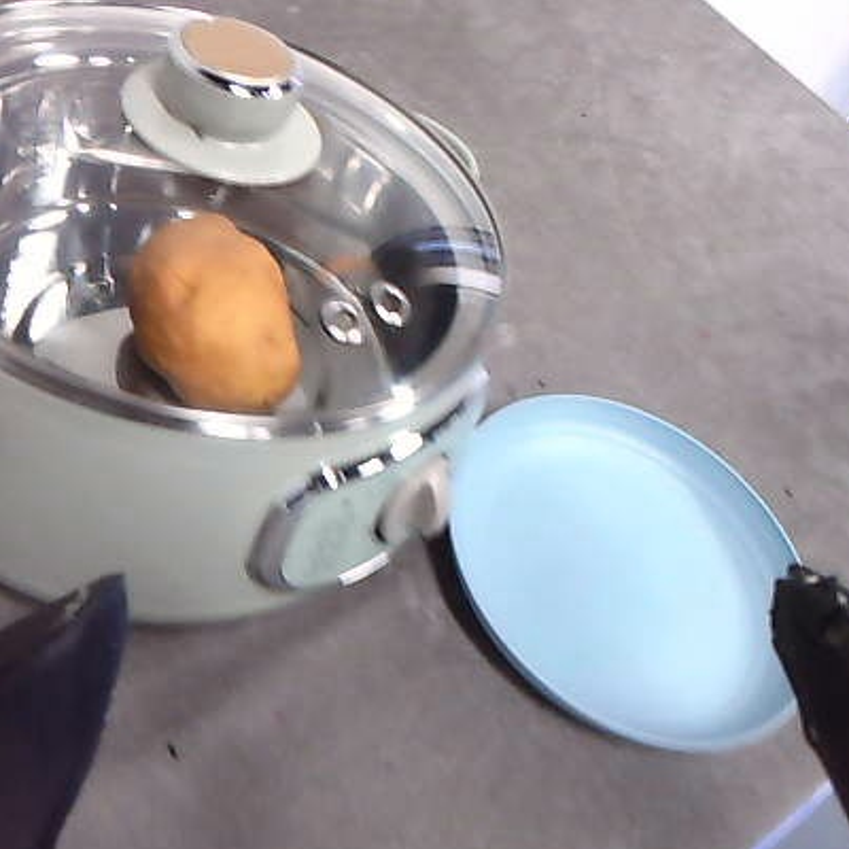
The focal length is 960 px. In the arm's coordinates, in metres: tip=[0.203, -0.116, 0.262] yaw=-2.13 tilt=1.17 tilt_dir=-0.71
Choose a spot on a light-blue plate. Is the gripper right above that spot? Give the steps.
Light-blue plate: at (620, 565)
Spot straight below the gripper: below the image
Offset right in the image ≈ 0.171 m
Offset up in the image ≈ 0.212 m
Image right, in the arm's axes = (cos(yaw), sin(yaw)) = (cos(-2.13), sin(-2.13)) = (-0.531, -0.848)
Image up, in the arm's axes = (-sin(yaw), cos(yaw)) = (0.848, -0.531)
Move = offset right * image right + offset up * image up = 0.171 * (-0.531, -0.848) + 0.212 * (0.848, -0.531) = (0.089, -0.258) m
Goal = tip + move = (0.203, -0.116) + (0.089, -0.258) = (0.292, -0.374) m
Distance to move = sqrt(0.089^2 + (-0.258)^2) = 0.273 m
Lined up (within 0.02 m)? 0.273 >= 0.02, so no
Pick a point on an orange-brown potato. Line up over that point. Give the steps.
Orange-brown potato: at (211, 310)
Spot straight below the gripper: below the image
Offset right in the image ≈ -0.048 m
Offset up in the image ≈ 0.213 m
Image right, in the arm's axes = (cos(yaw), sin(yaw)) = (cos(-2.13), sin(-2.13)) = (-0.531, -0.848)
Image up, in the arm's axes = (-sin(yaw), cos(yaw)) = (0.848, -0.531)
Move = offset right * image right + offset up * image up = -0.048 * (-0.531, -0.848) + 0.213 * (0.848, -0.531) = (0.206, -0.072) m
Goal = tip + move = (0.203, -0.116) + (0.206, -0.072) = (0.409, -0.188) m
Distance to move = sqrt(0.206^2 + (-0.072)^2) = 0.218 m
Lined up to begin with (within 0.02 m)? 0.218 >= 0.02, so no
